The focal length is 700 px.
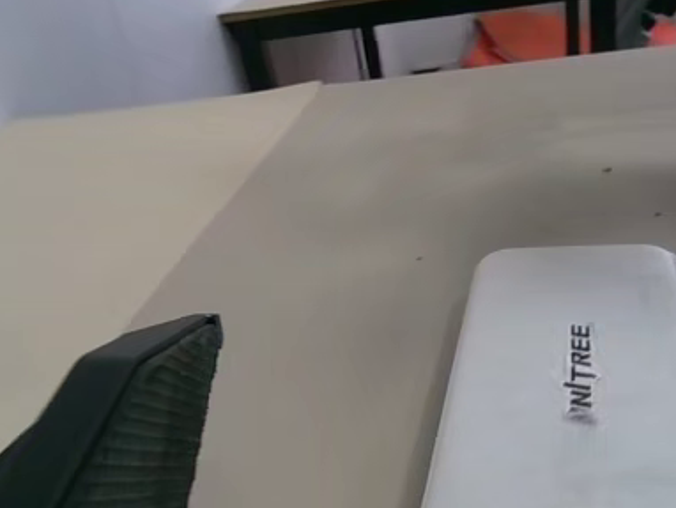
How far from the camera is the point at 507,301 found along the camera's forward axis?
0.26 metres

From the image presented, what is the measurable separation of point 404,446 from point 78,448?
7.98 inches

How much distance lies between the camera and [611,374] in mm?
218

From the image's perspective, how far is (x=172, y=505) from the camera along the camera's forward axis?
0.08 meters

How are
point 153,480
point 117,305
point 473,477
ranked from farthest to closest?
point 117,305, point 473,477, point 153,480

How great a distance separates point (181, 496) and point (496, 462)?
0.412ft

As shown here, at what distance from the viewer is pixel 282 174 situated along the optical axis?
1.793 ft

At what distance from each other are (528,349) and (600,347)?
0.03 meters

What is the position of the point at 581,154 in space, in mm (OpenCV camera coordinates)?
(166, -68, 468)

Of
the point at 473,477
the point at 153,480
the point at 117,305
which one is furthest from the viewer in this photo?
the point at 117,305

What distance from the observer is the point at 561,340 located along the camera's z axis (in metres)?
0.23

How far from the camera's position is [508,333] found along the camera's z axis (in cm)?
24.5

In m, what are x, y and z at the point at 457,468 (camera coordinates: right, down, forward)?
(0.034, 0.061, 0.192)

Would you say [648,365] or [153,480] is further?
[648,365]

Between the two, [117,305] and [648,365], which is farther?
[117,305]

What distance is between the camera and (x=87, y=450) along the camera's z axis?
6.5cm

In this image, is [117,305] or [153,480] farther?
[117,305]

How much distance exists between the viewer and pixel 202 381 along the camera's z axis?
3.82 inches

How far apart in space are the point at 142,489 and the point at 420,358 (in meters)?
0.23

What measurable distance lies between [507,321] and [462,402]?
0.05 m

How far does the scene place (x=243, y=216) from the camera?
0.49 m

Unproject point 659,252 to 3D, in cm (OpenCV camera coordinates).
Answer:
(13.2, -0.1, 27.6)
